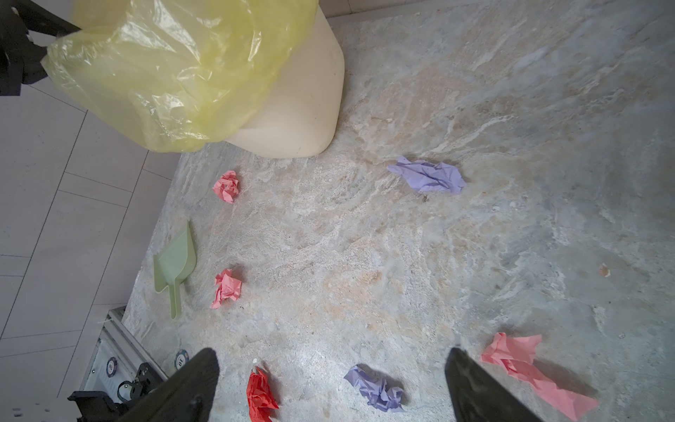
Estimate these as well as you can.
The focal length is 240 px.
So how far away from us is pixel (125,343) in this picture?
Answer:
55.7 cm
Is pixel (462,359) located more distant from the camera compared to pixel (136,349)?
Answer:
no
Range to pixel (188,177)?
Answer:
57.5 cm
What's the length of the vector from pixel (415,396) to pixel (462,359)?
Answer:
24.6 cm
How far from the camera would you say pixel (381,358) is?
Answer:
30.1 cm
